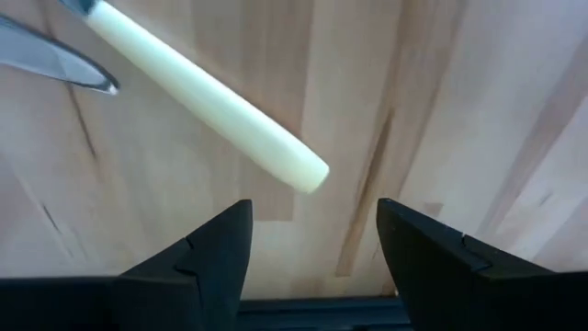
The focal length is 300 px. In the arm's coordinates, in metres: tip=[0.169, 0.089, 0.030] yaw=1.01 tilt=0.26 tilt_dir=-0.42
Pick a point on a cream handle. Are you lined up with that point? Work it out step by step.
Cream handle: at (278, 152)
Where the gripper would land: (313, 163)
Gap right in the image ≈ -0.016 m
Gap up in the image ≈ 0.008 m
Image right, in the arm's axes = (cos(yaw), sin(yaw)) = (cos(1.01), sin(1.01)) = (0.532, 0.847)
Image up, in the arm's axes = (-sin(yaw), cos(yaw)) = (-0.847, 0.532)
Move = gap right · image right + gap up · image up = -0.016 · (0.532, 0.847) + 0.008 · (-0.847, 0.532) = (-0.015, -0.009) m
Target = tip + move = (0.169, 0.089) + (-0.015, -0.009) = (0.154, 0.080) m
Distance to move = √((-0.015)² + (-0.009)²) = 0.017 m
Lined up (within 0.02 m)? 0.017 < 0.02, so yes
